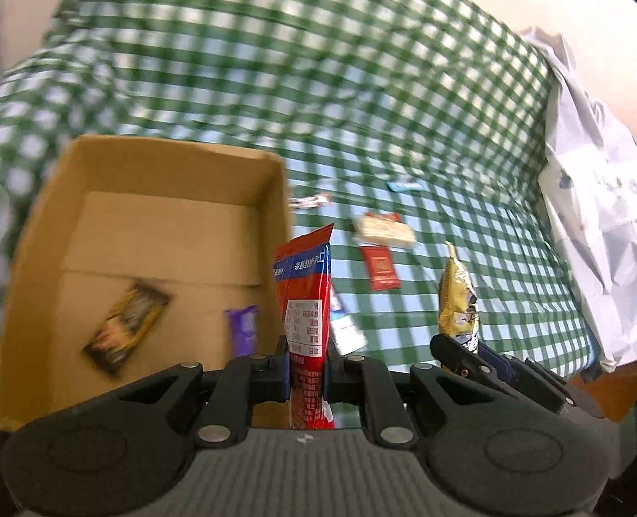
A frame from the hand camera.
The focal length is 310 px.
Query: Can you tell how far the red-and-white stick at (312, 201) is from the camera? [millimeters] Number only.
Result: 520
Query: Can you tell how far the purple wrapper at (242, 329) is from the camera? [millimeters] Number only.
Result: 334
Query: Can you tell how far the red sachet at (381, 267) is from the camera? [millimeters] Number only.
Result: 493
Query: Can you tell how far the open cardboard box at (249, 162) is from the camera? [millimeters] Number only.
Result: 368
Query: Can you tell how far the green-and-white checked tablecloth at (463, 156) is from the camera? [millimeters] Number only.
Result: 746
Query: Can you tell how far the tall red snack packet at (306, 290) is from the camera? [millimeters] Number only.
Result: 120
